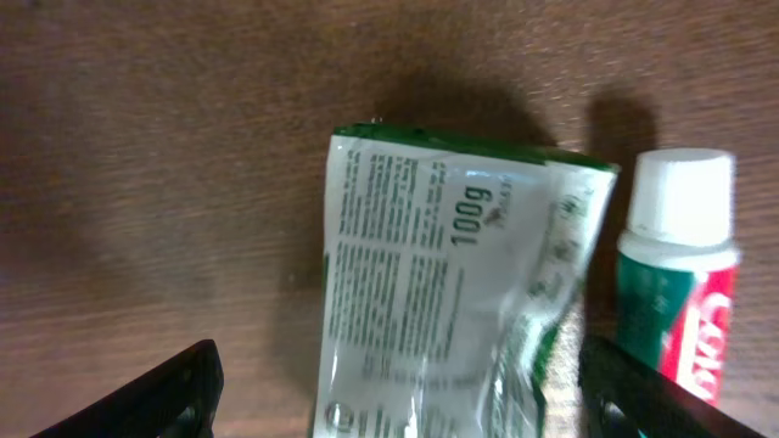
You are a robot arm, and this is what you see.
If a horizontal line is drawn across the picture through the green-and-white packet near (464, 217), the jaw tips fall below it.
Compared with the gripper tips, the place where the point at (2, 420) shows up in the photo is lower.
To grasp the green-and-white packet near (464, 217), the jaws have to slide right.
